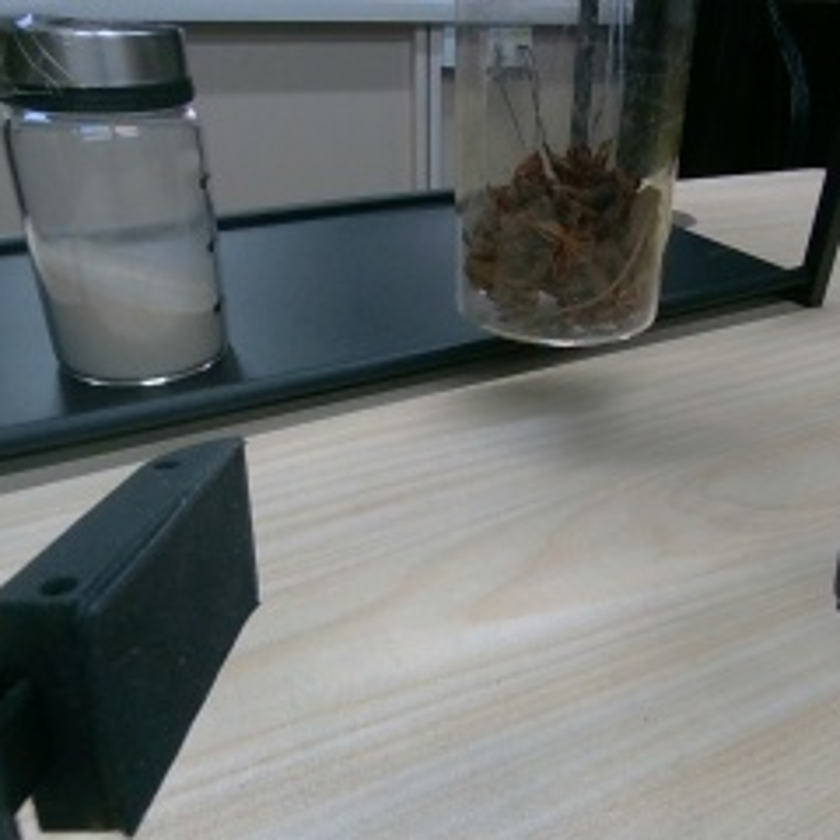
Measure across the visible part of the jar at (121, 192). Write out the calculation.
True size ≈ 5.4 cm
Endpoints: (21, 213), (203, 176)
Apparent size = √((203 - 21)² + (213 - 176)²) = 186 px
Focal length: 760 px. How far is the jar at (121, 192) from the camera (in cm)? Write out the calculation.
Depth = focal length × true size / apparent size = 760 × 5.4 / 186 = 22.1 cm
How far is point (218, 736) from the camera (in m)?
0.149
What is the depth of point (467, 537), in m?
0.206
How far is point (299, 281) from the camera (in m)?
0.343
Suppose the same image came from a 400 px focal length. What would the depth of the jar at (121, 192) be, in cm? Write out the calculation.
Depth = focal length × true size / apparent size = 400 × 5.4 / 186 = 11.6 cm
